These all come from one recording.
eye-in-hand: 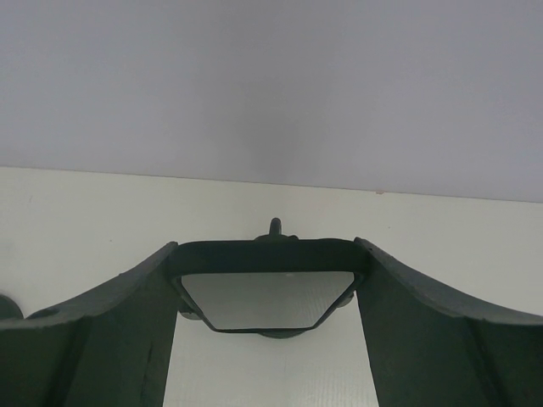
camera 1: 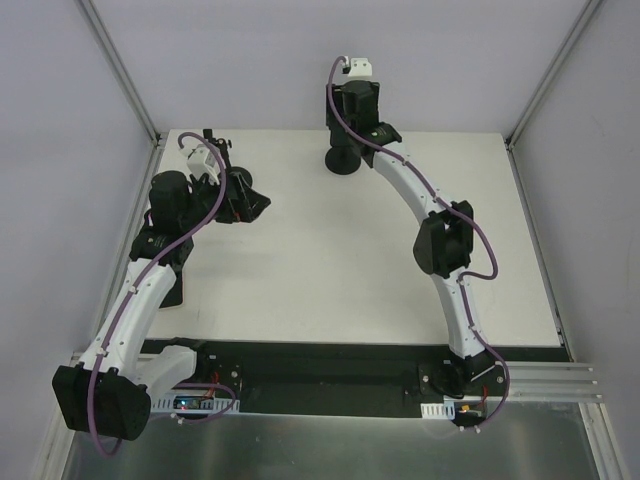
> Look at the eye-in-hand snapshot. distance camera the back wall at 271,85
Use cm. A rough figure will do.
about 29 centimetres
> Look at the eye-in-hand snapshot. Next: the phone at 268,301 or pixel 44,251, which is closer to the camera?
the phone at 268,301
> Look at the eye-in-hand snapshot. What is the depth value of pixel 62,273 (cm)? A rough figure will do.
about 39 centimetres
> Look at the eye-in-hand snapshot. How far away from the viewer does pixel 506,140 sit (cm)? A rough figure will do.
about 33 centimetres
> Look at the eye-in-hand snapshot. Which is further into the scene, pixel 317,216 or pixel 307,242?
pixel 317,216
